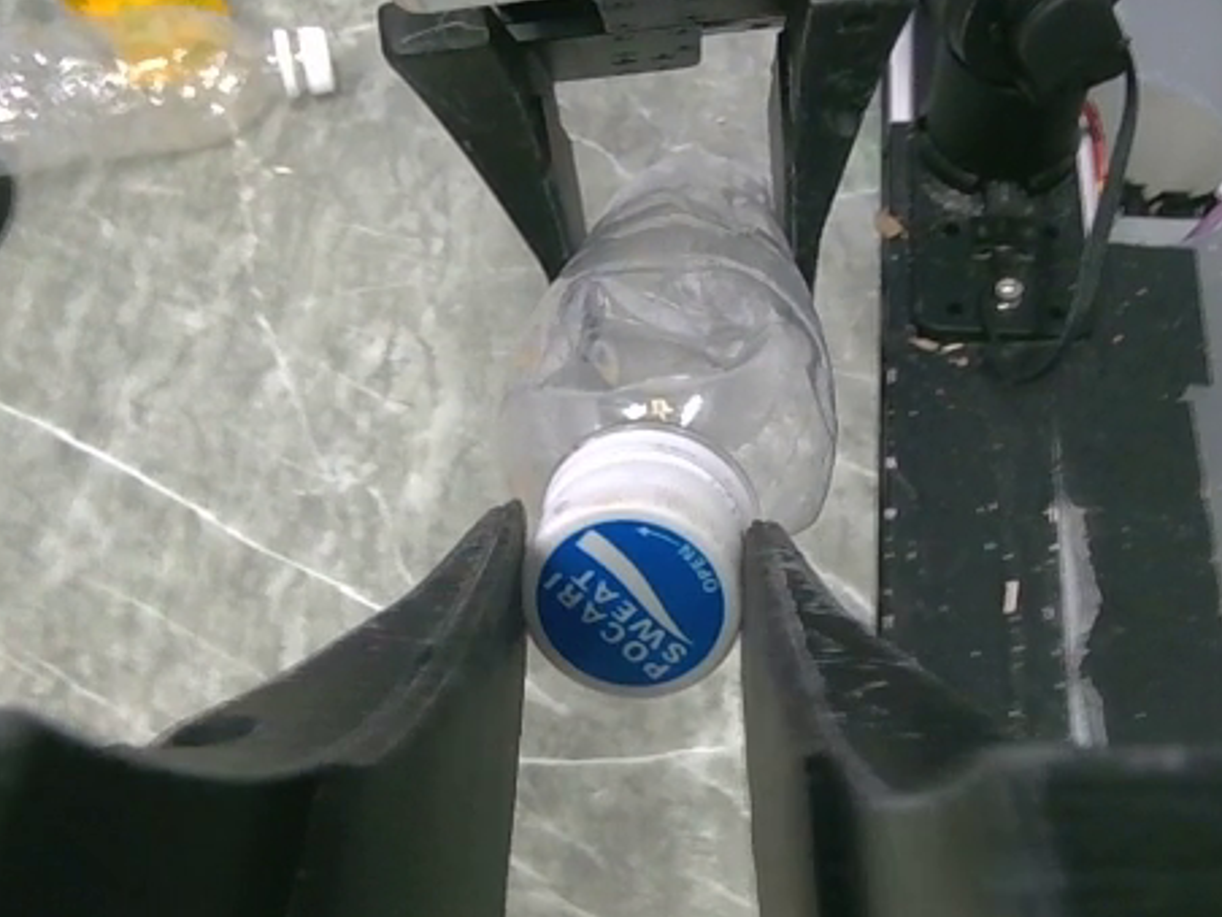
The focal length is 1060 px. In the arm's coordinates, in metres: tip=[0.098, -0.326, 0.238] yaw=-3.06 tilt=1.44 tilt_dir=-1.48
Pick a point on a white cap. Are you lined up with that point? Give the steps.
White cap: pixel (647, 507)
Spot straight below the gripper: (646, 543)
Gap right in the picture ≈ 0.003 m
Gap up in the picture ≈ -0.003 m
Picture right, in the arm's axes = (cos(yaw), sin(yaw)) = (cos(-3.06), sin(-3.06)) = (-0.997, -0.082)
Picture up, in the arm's axes = (-sin(yaw), cos(yaw)) = (0.082, -0.997)
Move = gap right × picture right + gap up × picture up = 0.003 × (-0.997, -0.082) + (-0.003) × (0.082, -0.997) = (-0.003, 0.003) m
Goal = tip + move = (0.098, -0.326) + (-0.003, 0.003) = (0.095, -0.323) m
Length of the move = √((-0.003)² + 0.003²) = 0.004 m
Lined up (within 0.02 m)? 0.004 < 0.02, so yes
